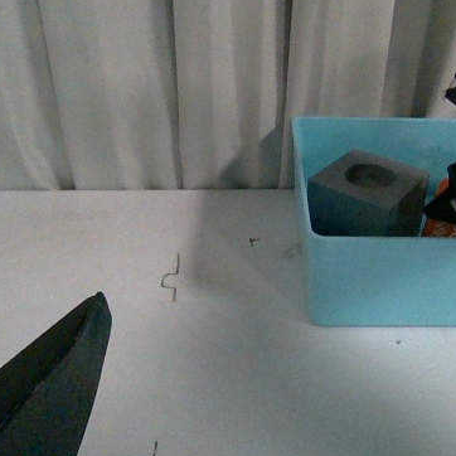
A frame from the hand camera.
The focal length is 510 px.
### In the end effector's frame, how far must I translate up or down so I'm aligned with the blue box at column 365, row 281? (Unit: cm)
Down: 19.5 cm

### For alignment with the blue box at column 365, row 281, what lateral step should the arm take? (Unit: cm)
Right: 7.9 cm

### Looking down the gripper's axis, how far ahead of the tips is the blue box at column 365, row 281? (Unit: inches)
Around 9.5 in

